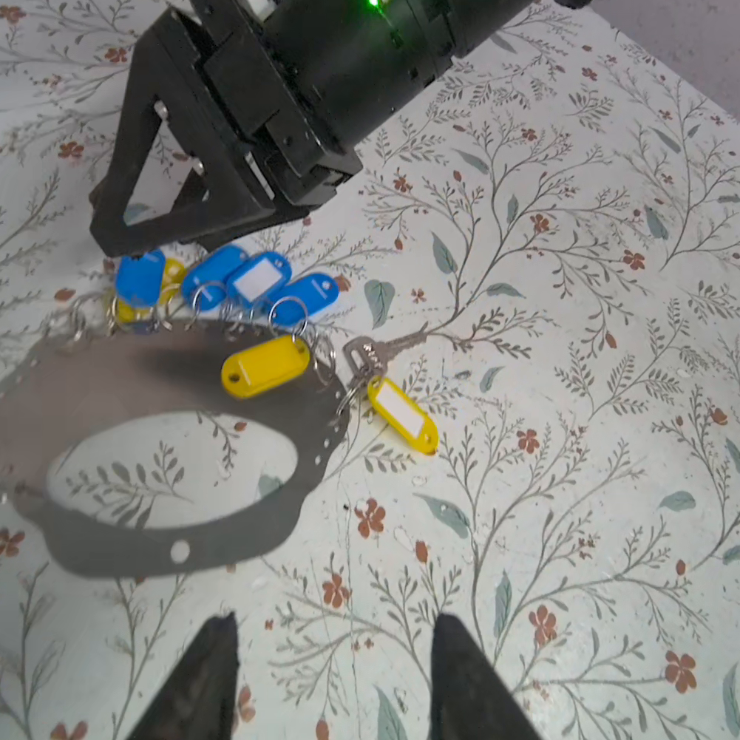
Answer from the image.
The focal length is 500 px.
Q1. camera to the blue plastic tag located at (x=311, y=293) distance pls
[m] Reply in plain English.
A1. Roughly 0.286 m from the viewpoint.

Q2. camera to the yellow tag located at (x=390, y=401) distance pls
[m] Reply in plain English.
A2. Roughly 0.263 m from the viewpoint.

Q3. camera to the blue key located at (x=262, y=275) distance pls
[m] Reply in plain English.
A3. Roughly 0.282 m from the viewpoint.

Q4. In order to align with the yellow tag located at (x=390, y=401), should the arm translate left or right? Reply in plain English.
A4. From what I can see, right.

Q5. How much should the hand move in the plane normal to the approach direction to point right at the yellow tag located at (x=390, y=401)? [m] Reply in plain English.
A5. Shift 0.034 m to the right and 0.050 m down.

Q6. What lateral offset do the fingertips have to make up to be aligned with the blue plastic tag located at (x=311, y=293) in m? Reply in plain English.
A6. That's 0.008 m to the left.

